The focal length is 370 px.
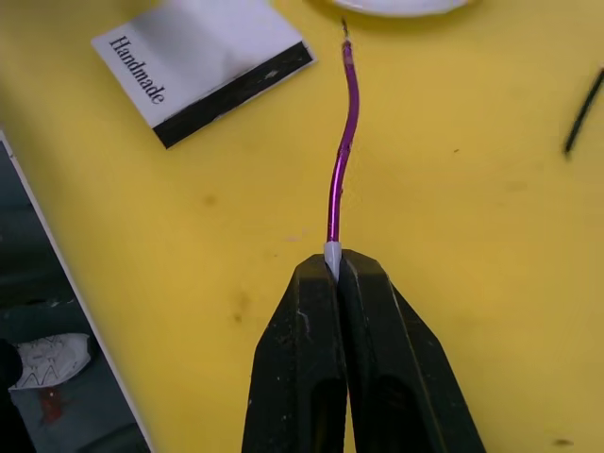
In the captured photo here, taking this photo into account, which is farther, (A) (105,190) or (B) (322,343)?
(A) (105,190)

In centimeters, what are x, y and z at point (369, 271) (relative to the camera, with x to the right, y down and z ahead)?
(1.5, 0.9, 8.2)

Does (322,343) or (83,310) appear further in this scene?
(83,310)

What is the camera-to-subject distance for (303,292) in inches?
3.02

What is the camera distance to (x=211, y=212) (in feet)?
0.496

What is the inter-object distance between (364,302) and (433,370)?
0.017 meters

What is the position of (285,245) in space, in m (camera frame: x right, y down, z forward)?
(-0.006, 0.007, 0.145)

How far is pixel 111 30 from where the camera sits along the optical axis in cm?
18.2

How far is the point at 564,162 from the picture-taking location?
156 millimetres

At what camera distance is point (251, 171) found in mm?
157

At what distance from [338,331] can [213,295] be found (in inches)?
3.25

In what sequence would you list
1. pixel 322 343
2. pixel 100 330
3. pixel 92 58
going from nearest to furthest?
1. pixel 322 343
2. pixel 100 330
3. pixel 92 58

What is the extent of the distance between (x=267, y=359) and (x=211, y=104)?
132 millimetres

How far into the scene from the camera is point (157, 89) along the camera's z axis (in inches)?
6.56

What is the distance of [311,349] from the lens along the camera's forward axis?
6.4 centimetres

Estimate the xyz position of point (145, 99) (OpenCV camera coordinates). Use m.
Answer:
(-0.070, -0.058, 0.165)

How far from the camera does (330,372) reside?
60 mm

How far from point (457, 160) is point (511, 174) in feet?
0.075

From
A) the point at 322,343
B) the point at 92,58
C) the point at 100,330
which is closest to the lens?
the point at 322,343

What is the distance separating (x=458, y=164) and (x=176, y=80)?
13.1 cm

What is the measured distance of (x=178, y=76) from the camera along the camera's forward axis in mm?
169

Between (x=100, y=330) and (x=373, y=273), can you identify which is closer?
(x=373, y=273)

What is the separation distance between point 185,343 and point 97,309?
0.035m
